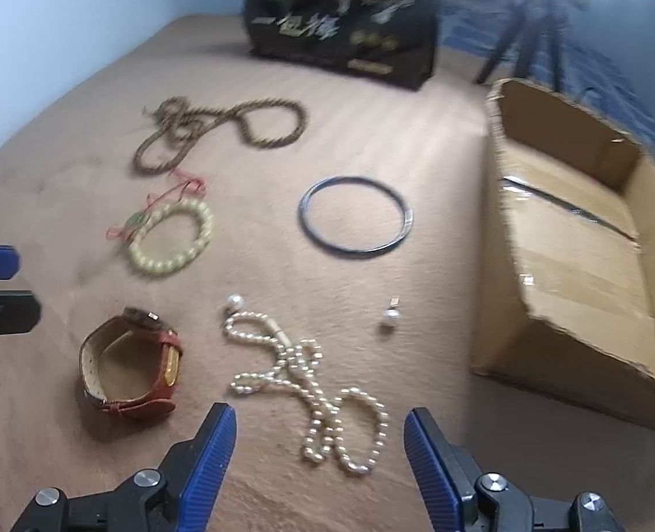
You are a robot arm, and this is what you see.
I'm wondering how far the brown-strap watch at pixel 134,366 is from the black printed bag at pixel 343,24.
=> Roughly 395 mm.
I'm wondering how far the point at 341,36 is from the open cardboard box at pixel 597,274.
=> Roughly 350 mm.
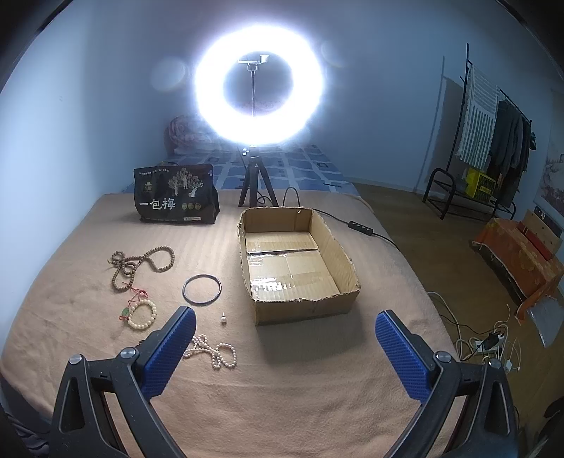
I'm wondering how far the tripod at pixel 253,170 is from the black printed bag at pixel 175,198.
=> Roughly 217 mm.
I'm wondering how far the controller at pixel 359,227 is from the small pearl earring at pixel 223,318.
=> Roughly 420 mm.
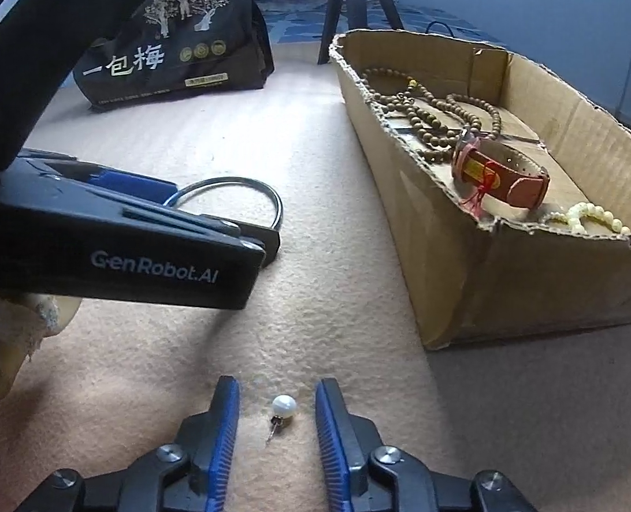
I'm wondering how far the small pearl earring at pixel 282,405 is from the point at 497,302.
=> Roughly 77 mm.
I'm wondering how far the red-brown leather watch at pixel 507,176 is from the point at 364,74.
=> Roughly 175 mm.
